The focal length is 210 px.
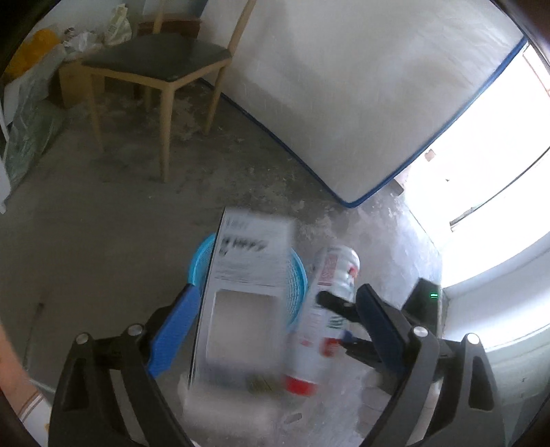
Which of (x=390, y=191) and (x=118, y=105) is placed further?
(x=390, y=191)

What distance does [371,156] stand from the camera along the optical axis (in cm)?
75.4

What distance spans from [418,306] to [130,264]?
2.100 ft

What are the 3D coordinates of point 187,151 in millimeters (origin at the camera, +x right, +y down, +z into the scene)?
(-336, -310, 727)

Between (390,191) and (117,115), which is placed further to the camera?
(390,191)

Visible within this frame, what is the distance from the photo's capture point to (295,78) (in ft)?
2.347

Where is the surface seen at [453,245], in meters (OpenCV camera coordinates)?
(1.669, 0.134, 1.447)

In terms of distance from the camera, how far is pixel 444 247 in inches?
52.27

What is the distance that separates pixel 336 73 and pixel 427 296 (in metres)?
0.805

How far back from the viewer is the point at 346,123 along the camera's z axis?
72.9 cm

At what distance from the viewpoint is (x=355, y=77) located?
58.9 cm

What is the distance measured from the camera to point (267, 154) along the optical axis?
0.884m

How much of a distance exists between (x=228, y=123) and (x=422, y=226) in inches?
55.44

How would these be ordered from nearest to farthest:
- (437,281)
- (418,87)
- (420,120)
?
(418,87), (420,120), (437,281)

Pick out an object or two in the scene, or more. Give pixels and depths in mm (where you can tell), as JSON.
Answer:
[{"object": "bare concrete floor", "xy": [102, 213], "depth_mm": 497}, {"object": "white mattress", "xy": [343, 86], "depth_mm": 635}, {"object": "grey cardboard box", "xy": [248, 292]}, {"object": "white drink bottle", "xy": [314, 333]}, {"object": "wooden chair", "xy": [154, 69], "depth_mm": 303}, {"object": "blue basket", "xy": [298, 275], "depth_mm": 457}]

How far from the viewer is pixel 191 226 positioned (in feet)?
2.007

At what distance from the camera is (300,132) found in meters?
0.871

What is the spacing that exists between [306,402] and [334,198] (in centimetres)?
84.0
